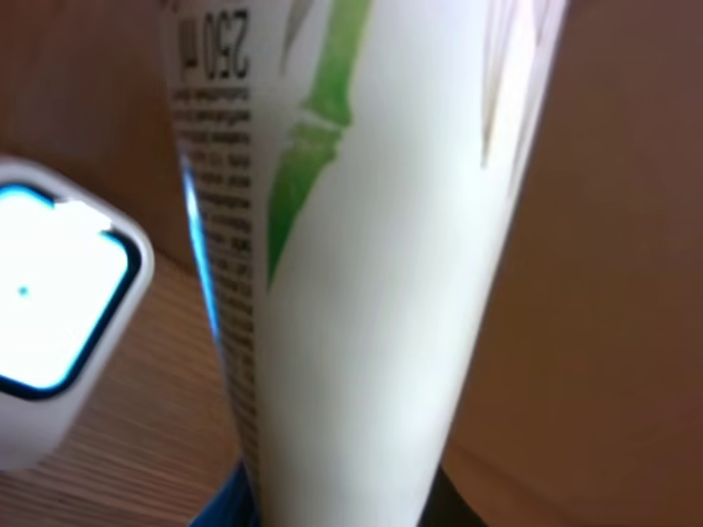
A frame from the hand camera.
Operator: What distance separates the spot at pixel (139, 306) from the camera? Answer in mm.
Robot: 318 millimeters.
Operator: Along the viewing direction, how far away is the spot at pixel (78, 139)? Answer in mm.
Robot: 296 millimeters.
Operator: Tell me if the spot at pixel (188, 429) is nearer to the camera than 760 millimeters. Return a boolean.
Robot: True
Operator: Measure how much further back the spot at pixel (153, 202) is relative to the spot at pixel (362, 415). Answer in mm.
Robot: 269 millimeters.
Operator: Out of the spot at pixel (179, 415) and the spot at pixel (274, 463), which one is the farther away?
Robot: The spot at pixel (179, 415).
